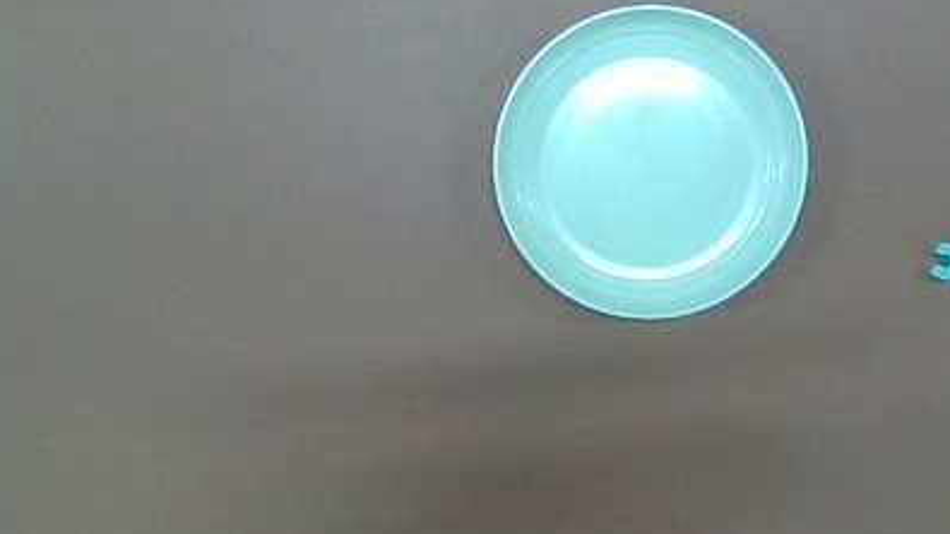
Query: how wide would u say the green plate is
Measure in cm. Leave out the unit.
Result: 19.6
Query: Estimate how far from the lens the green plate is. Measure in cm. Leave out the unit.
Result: 60.3
